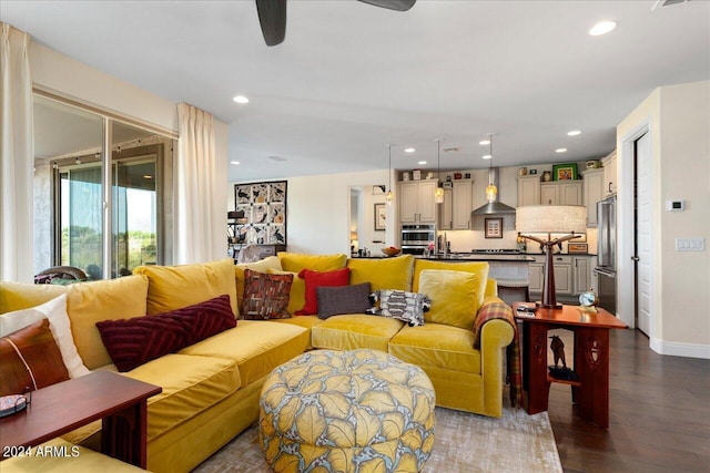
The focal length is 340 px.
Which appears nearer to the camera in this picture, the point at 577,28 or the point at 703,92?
the point at 577,28

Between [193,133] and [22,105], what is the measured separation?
1542mm

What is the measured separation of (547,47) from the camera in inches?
99.8

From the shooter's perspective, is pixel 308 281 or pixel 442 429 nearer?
pixel 442 429

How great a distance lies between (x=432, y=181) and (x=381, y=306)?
472 cm

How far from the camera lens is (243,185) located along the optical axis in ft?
28.9

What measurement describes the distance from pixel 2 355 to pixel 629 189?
5620 mm

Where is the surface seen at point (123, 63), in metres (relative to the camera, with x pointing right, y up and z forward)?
(-1.97, 1.48, 2.88)

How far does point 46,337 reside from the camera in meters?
1.37

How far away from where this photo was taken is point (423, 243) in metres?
7.15

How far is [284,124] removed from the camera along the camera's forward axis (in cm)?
432

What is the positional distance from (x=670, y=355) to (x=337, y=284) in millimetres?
3304

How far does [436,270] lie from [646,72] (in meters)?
2.56

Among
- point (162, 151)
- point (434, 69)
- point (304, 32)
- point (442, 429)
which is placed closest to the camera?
point (442, 429)

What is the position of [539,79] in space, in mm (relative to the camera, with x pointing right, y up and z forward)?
(1684, 1437, 3074)

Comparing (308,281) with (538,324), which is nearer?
(538,324)

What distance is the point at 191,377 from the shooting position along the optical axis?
5.30 ft

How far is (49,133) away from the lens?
287 centimetres

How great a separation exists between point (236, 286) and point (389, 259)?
1.39 meters

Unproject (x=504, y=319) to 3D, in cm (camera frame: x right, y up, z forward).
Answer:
(91, -51, 206)

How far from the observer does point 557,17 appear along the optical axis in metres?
2.19

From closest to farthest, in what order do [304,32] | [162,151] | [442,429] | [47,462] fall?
[47,462] → [442,429] → [304,32] → [162,151]

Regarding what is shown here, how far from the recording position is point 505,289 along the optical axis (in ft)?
14.5
